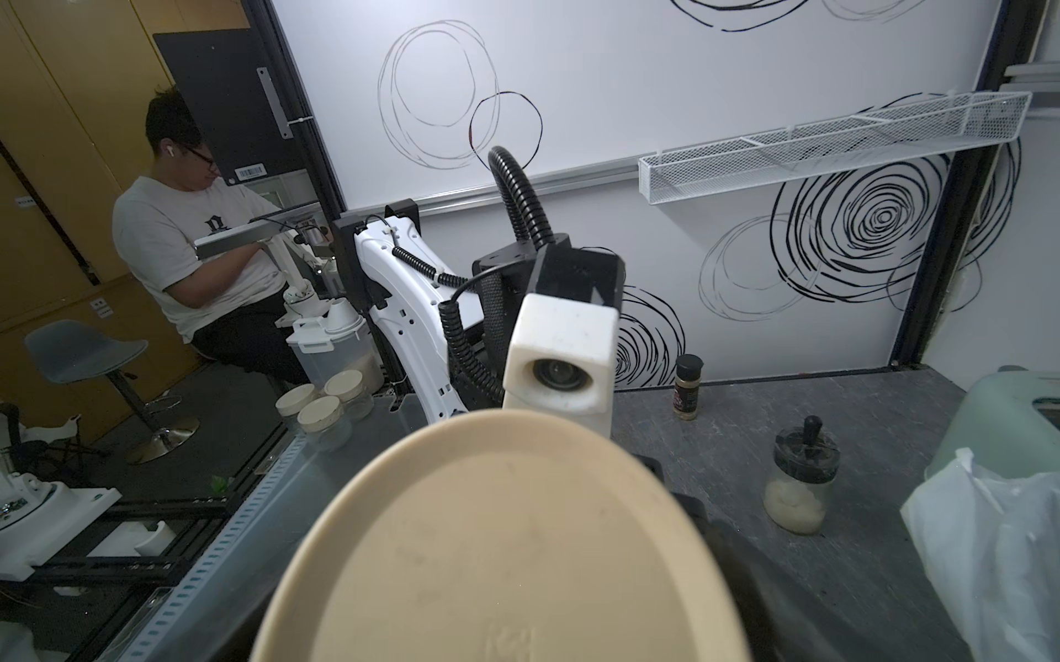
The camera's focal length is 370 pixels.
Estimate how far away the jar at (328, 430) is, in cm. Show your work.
Physical size ~ 9.9 cm
Edge pixels: (314, 401), (337, 448)
Size in the image = sqrt((337 - 314)**2 + (448 - 401)**2) = 52 px
Distance = focal length * physical size / size in the image = 370 * 9.9 / 52 = 70.4 cm
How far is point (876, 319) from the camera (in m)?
0.69
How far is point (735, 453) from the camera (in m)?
0.57
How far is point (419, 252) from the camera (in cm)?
38.0
